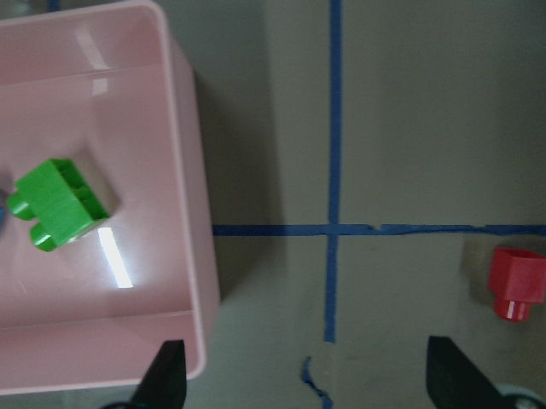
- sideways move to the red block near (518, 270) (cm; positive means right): 18.2
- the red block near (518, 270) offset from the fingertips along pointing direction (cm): 15.6
